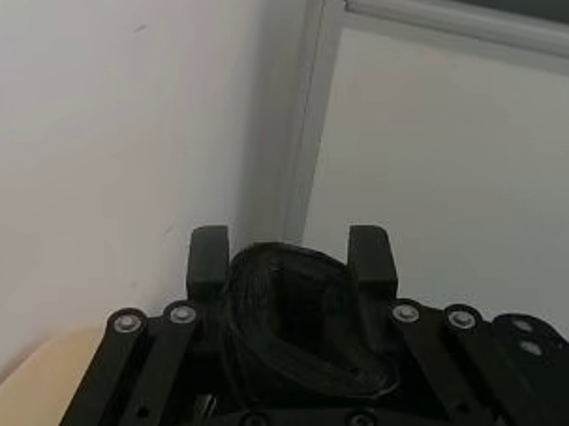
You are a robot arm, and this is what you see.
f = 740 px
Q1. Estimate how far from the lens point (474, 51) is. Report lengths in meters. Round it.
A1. The depth is 0.62 m.

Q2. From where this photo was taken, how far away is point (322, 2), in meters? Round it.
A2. Approximately 0.63 m.

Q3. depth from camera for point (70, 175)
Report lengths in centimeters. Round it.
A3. Maybe 39 cm.

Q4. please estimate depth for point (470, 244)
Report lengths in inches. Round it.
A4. 27 in, roughly.

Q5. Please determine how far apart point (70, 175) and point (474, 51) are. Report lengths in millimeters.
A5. Looks like 377 mm.

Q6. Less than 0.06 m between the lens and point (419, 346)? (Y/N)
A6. N

